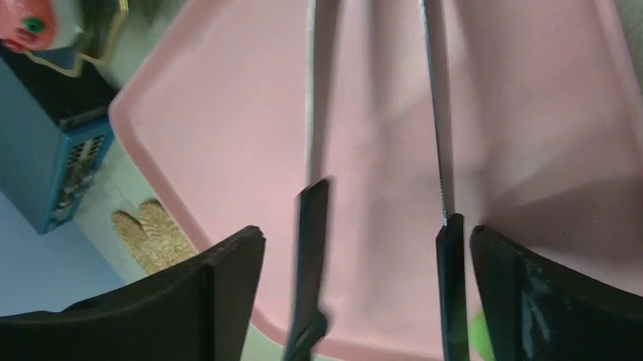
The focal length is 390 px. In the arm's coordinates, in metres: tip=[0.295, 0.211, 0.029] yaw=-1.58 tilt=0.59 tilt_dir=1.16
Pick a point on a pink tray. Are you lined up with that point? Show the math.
Pink tray: pixel (561, 174)
Where the gripper would land: (397, 198)
Error right in the image ~ 0.058 m
Error up in the image ~ 0.034 m
Image right, in the arm's axes = (cos(yaw), sin(yaw)) = (cos(-1.58), sin(-1.58)) = (-0.009, -1.000)
Image up, in the arm's axes = (-sin(yaw), cos(yaw)) = (1.000, -0.009)
Move = error right * image right + error up * image up = 0.058 * (-0.009, -1.000) + 0.034 * (1.000, -0.009) = (0.033, -0.058) m
Target = tip + move = (0.295, 0.211) + (0.033, -0.058) = (0.328, 0.153) m
Distance to move = sqrt(0.033**2 + (-0.058)**2) = 0.067 m
Lined up (within 0.02 m)? 0.067 >= 0.02, so no
